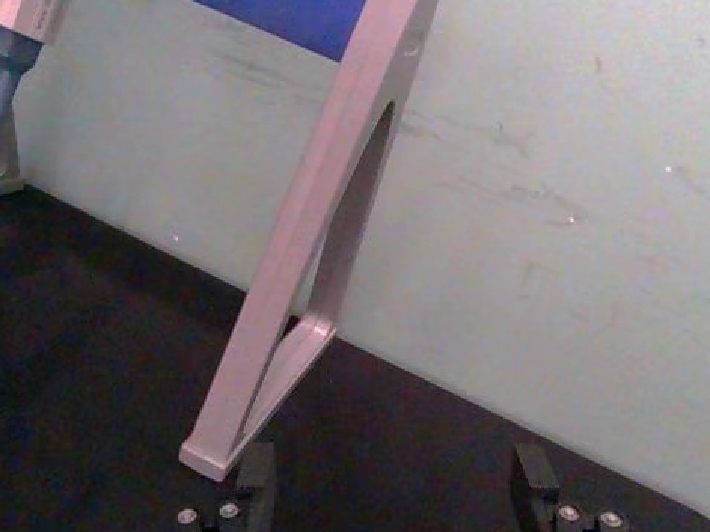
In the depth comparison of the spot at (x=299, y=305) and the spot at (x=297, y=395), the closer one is the spot at (x=297, y=395).
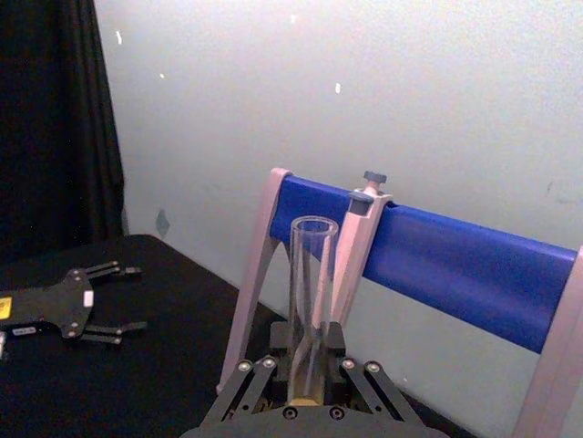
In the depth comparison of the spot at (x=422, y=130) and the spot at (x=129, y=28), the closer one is the spot at (x=422, y=130).
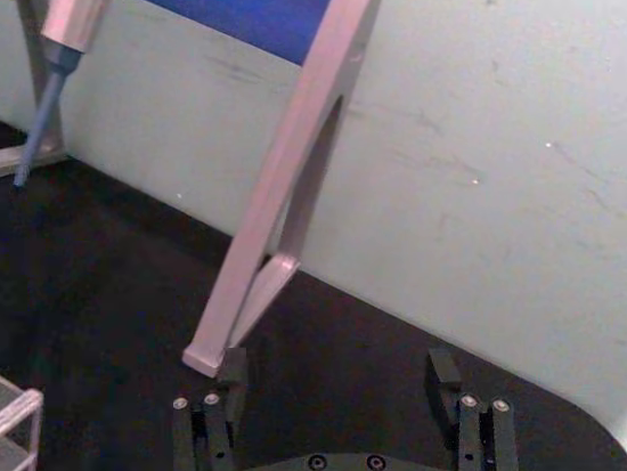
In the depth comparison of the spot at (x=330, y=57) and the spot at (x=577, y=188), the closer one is the spot at (x=330, y=57).
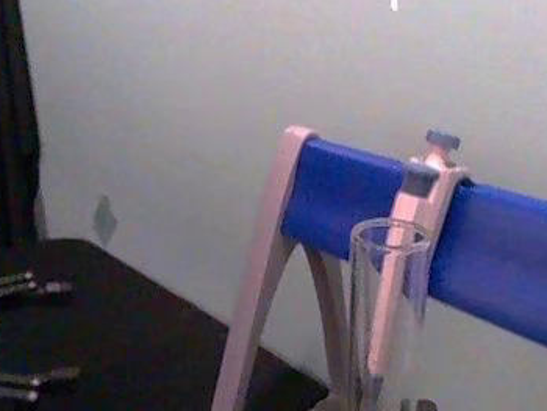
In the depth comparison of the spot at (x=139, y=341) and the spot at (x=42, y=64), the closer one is the spot at (x=139, y=341).
